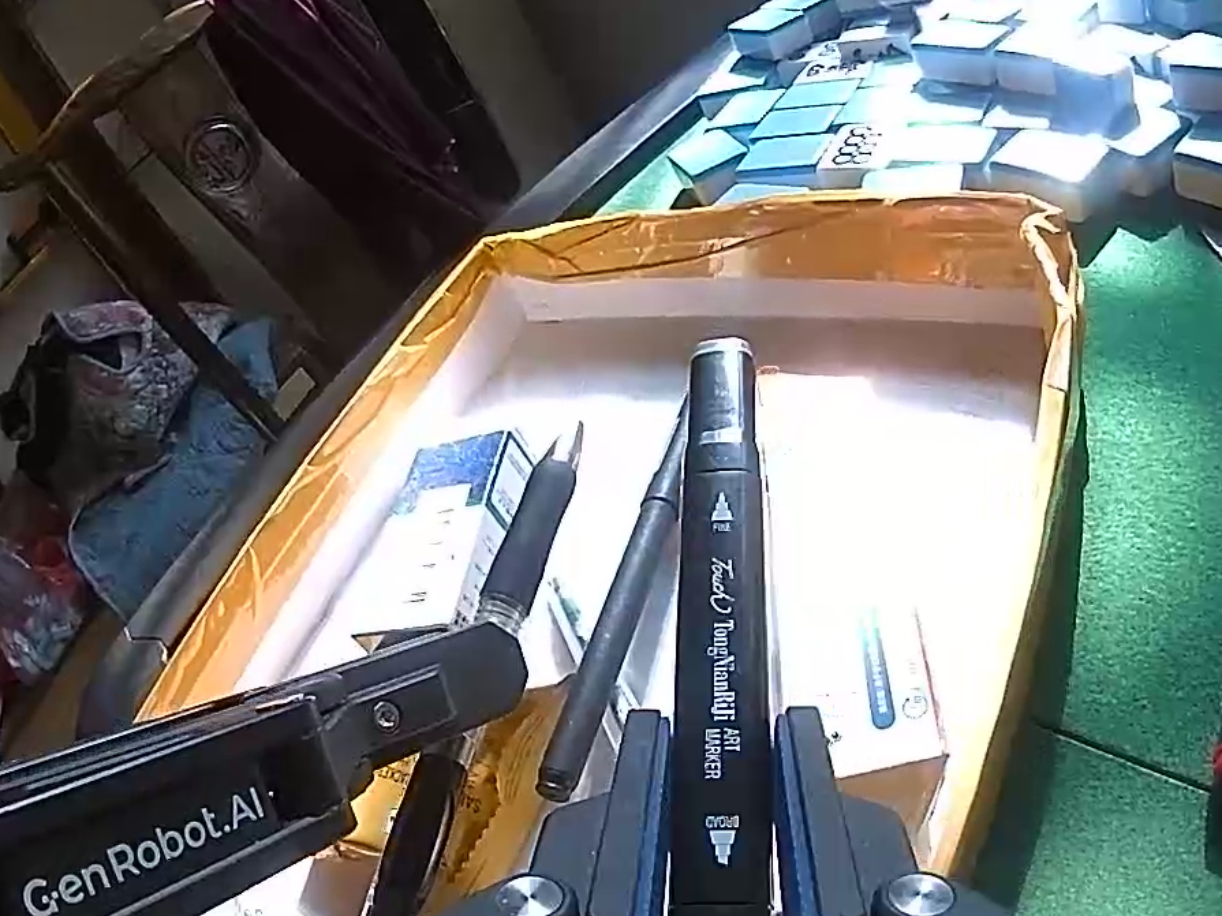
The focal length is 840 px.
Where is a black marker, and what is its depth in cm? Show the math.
Pixel: (721, 688)
Opposite edges: (674, 748), (768, 749)
Size in the image = sqrt((768 - 674)**2 + (749 - 748)**2) = 94 px
True size ~ 1.3 cm
Depth = focal length * true size / size in the image = 840 * 1.3 / 94 = 11.6 cm
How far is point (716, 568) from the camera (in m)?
0.13
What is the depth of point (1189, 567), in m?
0.19
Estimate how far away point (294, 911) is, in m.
0.18
